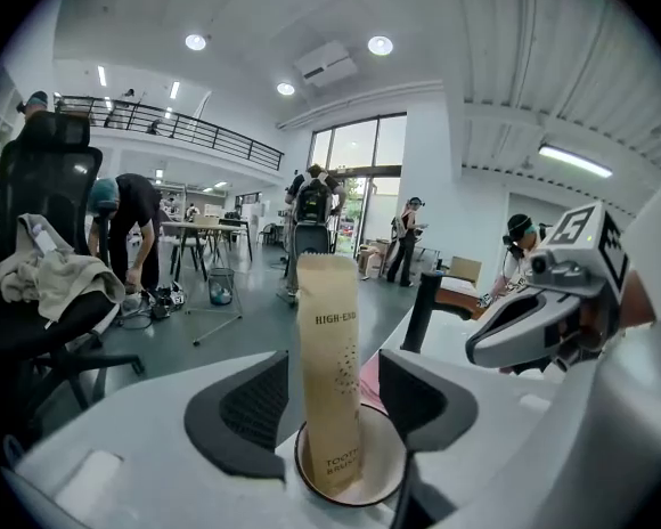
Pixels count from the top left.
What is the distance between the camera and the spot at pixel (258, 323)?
1177 millimeters.

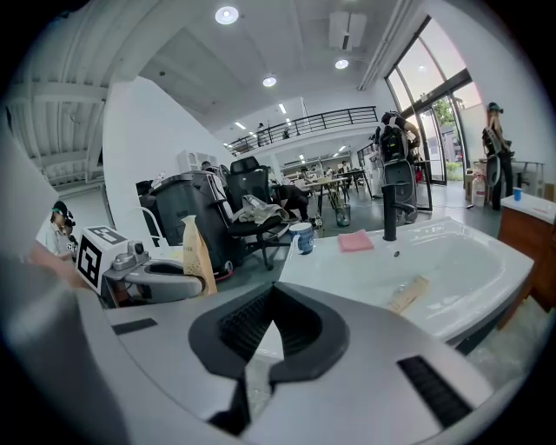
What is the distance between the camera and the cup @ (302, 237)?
394 millimeters.

